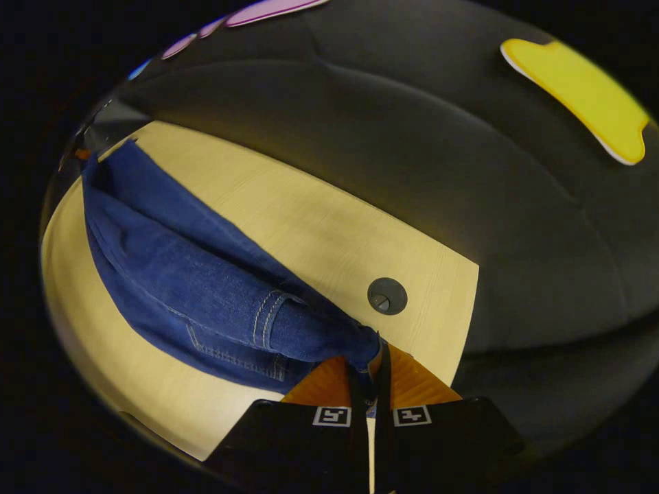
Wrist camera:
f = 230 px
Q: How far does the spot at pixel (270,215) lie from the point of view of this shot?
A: approximately 334 mm
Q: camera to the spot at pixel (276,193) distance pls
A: approximately 362 mm
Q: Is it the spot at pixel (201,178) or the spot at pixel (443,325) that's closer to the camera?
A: the spot at pixel (443,325)
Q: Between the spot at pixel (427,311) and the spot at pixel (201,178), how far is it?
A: approximately 475 mm
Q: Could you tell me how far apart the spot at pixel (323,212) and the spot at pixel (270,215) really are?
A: approximately 89 mm
